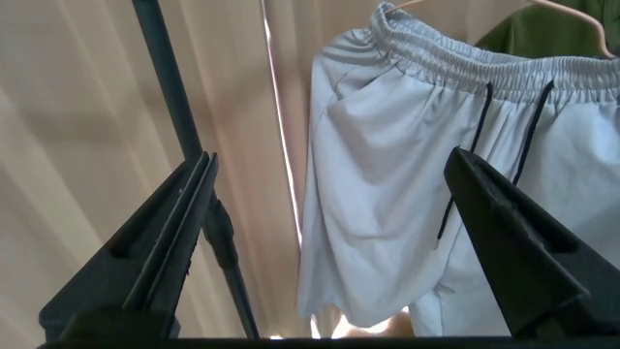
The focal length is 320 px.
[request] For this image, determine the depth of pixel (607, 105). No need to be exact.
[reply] Approximately 34 cm.
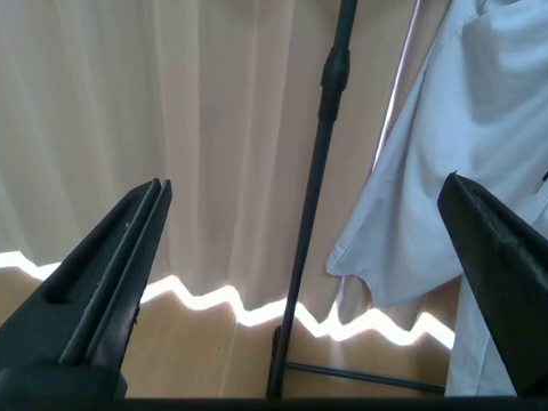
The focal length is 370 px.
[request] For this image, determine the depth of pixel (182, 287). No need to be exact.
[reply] Approximately 120 cm.
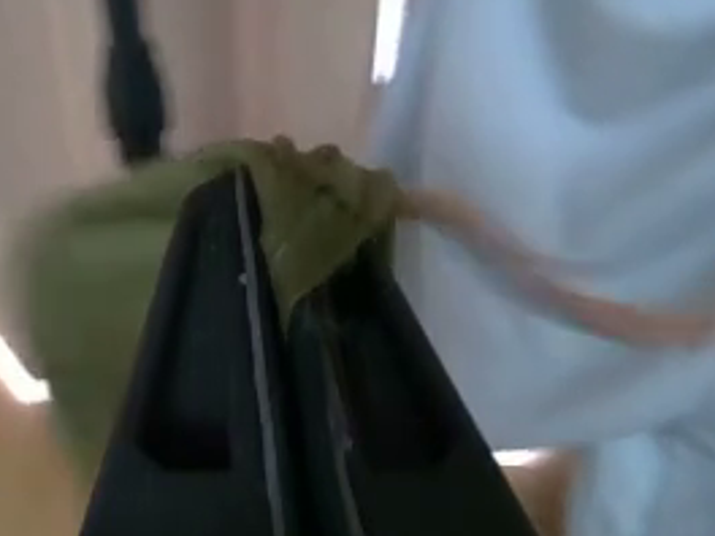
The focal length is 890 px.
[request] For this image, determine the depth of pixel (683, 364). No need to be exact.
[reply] Approximately 63 cm.
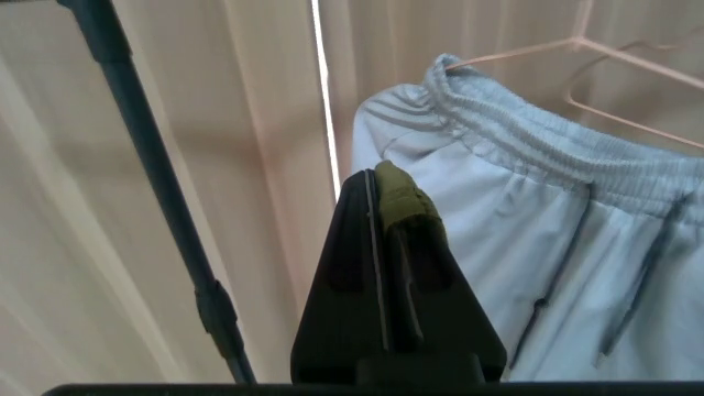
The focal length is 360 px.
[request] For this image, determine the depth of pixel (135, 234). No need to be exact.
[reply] Approximately 65 cm.
